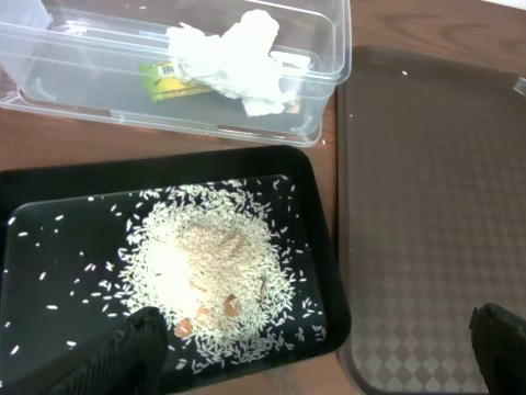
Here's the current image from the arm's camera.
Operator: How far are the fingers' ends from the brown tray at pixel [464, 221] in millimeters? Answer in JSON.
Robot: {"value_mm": 331}
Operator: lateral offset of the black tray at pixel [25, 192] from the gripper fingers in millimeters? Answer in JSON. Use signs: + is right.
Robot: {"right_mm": -244}
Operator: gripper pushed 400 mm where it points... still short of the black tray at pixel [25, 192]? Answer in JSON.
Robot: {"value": false}
